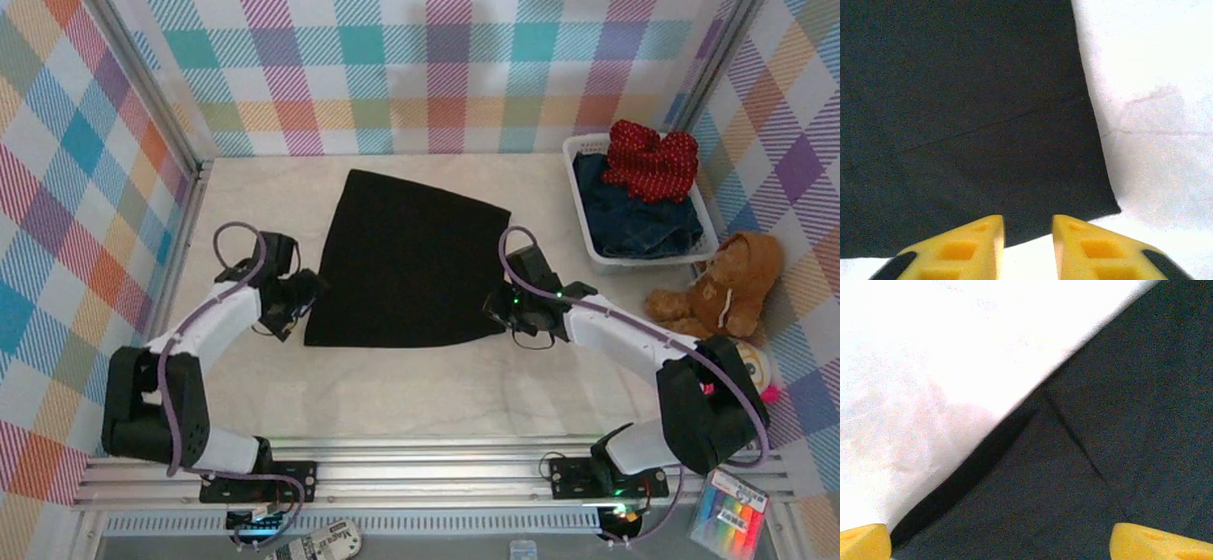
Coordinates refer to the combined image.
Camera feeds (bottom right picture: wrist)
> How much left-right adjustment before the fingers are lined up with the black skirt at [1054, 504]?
3.7 centimetres to the right.
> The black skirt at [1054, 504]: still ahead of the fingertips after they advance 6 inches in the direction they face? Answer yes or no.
No.
